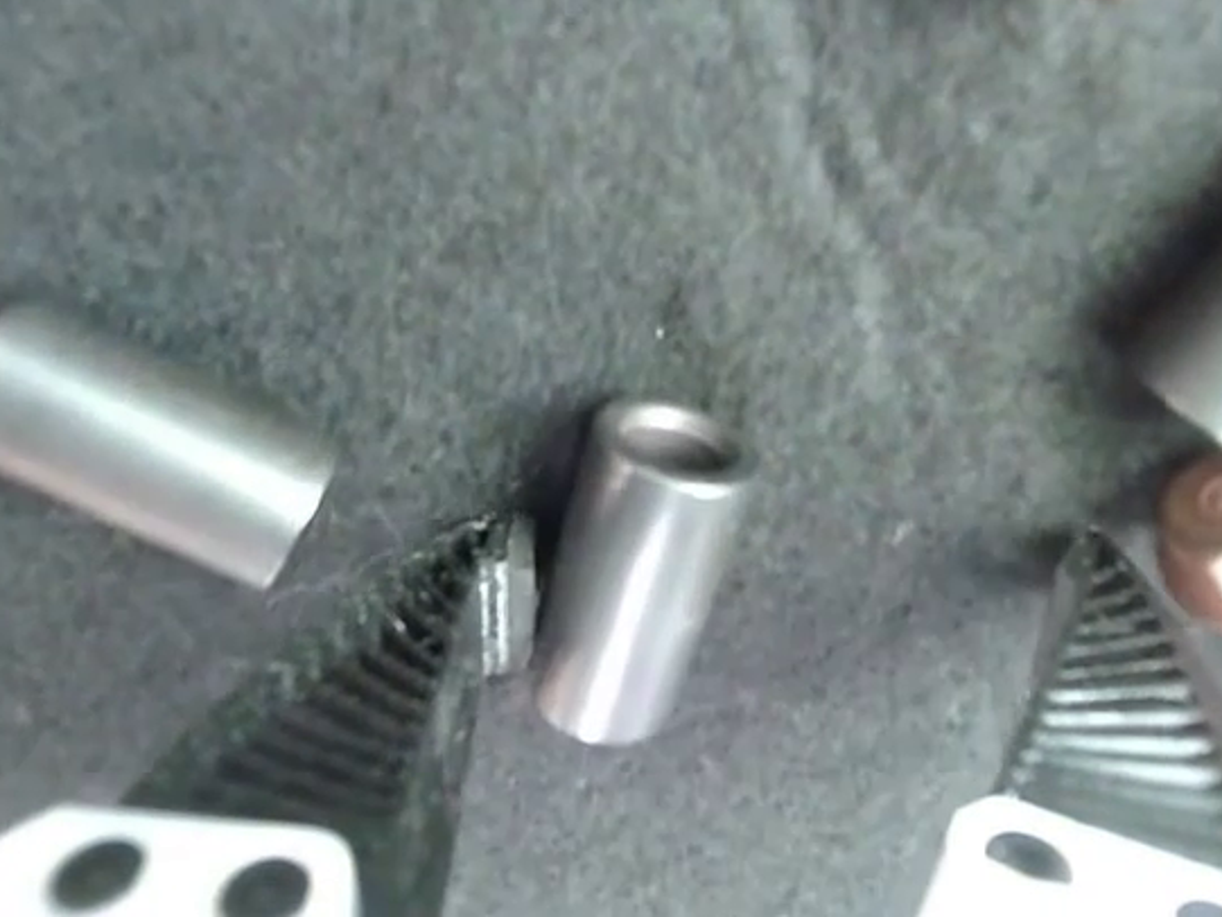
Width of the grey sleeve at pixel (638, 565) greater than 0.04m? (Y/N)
N.
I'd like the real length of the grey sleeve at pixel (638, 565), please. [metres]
0.042m.
